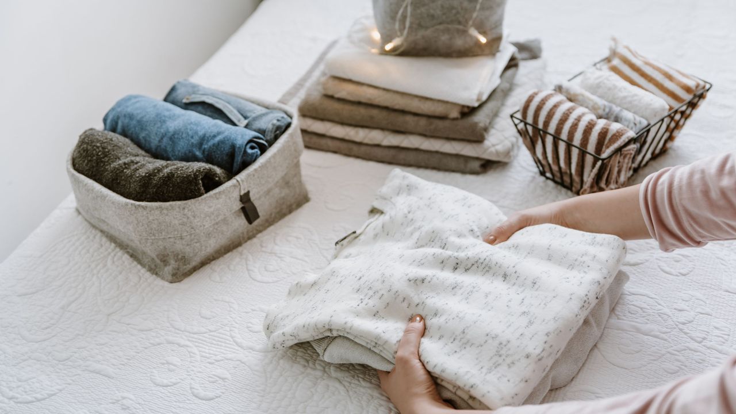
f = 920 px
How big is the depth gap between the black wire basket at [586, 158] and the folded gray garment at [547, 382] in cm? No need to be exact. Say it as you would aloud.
twenty-one centimetres
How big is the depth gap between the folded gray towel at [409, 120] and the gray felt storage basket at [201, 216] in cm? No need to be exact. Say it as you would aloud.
eighteen centimetres
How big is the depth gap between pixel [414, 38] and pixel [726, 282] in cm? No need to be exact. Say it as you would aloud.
twenty-four centimetres
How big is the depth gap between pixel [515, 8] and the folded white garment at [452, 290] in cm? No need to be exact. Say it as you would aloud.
sixty-six centimetres
